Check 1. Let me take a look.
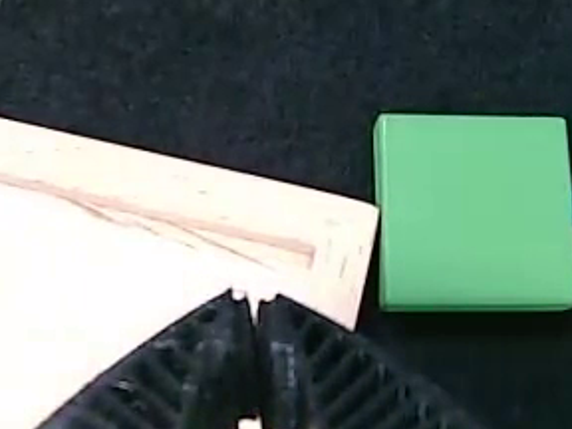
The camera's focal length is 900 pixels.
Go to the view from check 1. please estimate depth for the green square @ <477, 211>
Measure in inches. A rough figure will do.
6
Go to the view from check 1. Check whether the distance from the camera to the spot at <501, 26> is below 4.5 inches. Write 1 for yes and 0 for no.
0
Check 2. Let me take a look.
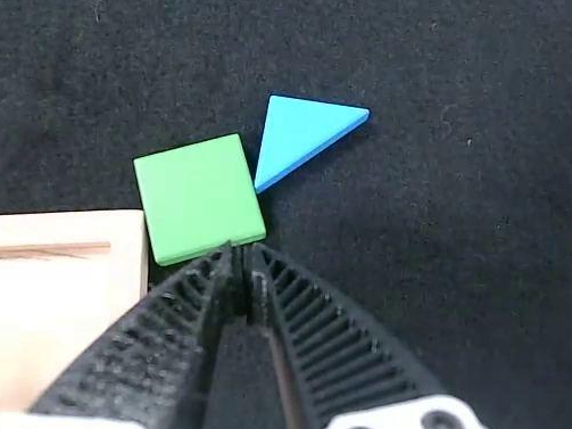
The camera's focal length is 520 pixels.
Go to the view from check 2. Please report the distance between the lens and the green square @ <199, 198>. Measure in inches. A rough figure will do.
6
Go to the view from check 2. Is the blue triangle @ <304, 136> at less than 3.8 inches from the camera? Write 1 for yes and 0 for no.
0
